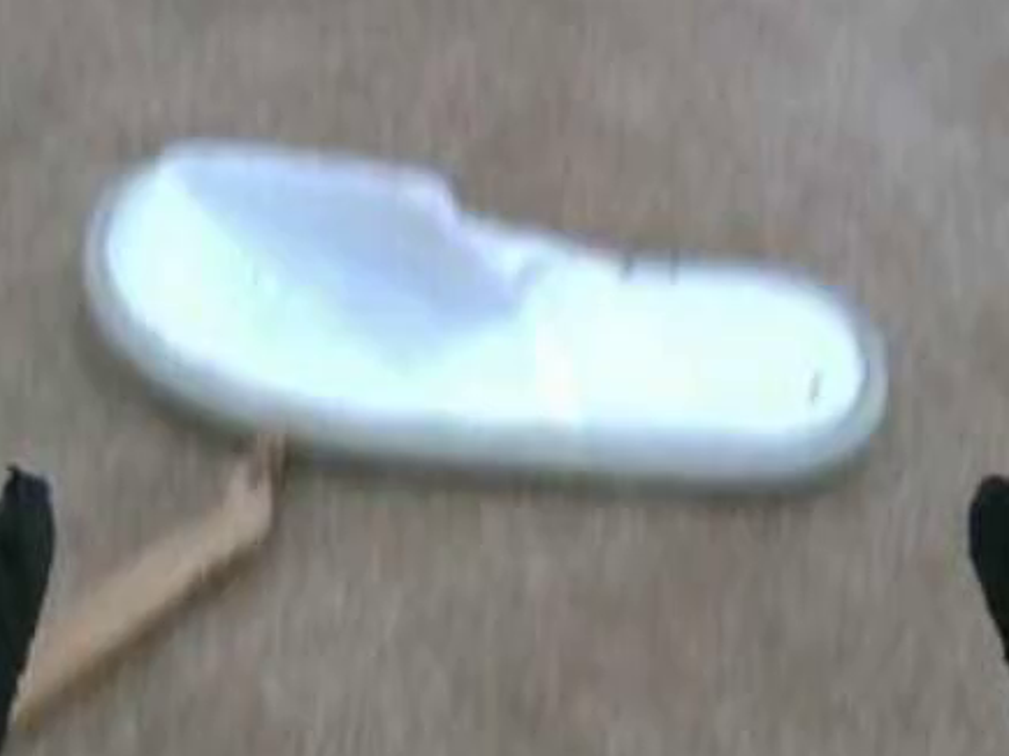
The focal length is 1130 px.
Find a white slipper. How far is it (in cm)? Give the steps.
Pixel: (311, 297)
Endpoints: (87, 259), (884, 401)
Apparent size = √((884 - 87)² + (401 - 259)²) = 810 px
Actual size ≈ 27.8 cm
Depth = focal length × actual size / apparent size = 1130 × 27.8 / 810 = 38.8 cm
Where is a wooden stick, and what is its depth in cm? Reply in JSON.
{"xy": [80, 638], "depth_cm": 30.6}
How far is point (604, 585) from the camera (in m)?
0.345
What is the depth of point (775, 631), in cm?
34.1
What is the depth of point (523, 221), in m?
0.465
